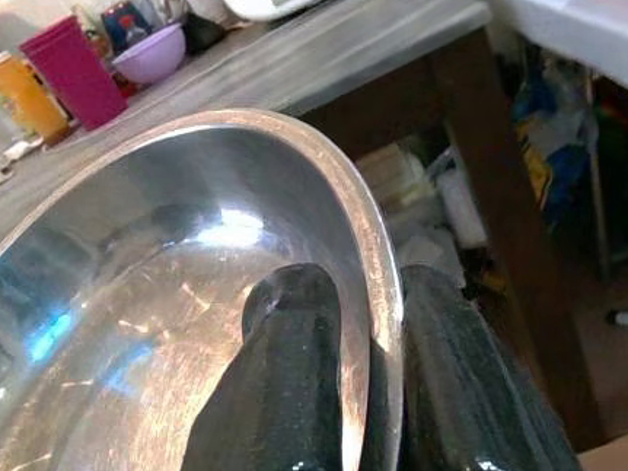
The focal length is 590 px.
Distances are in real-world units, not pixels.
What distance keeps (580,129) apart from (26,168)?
0.868 meters

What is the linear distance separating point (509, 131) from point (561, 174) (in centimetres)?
32.9

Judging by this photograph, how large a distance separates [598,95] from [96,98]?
0.804 m

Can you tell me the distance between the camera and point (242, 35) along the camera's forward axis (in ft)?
3.320

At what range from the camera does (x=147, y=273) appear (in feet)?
0.610

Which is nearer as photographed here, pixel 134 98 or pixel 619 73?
pixel 619 73

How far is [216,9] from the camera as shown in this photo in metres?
1.104

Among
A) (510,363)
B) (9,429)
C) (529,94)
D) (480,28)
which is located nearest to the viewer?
(510,363)

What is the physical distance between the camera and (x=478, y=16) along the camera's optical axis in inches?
21.27

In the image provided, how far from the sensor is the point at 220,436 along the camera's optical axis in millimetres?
63

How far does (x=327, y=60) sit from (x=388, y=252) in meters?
0.574

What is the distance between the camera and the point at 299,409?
63 millimetres

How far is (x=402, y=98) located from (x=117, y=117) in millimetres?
552

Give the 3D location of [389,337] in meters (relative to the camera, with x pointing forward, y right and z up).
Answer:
(0.081, 0.010, -0.014)

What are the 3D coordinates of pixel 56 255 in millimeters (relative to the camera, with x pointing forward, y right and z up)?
(195, -85, -7)

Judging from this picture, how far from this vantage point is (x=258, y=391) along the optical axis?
0.066 meters

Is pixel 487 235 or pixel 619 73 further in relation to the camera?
pixel 487 235

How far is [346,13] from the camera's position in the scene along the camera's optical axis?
778 millimetres

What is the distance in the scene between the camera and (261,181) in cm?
14.8

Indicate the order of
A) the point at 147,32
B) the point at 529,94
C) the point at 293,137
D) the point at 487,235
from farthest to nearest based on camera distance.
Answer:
the point at 147,32, the point at 529,94, the point at 487,235, the point at 293,137

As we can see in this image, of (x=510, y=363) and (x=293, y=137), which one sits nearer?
(x=510, y=363)

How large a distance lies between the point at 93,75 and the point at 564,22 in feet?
2.390

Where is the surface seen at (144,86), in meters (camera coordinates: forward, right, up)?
(1.056, -0.298, 0.263)
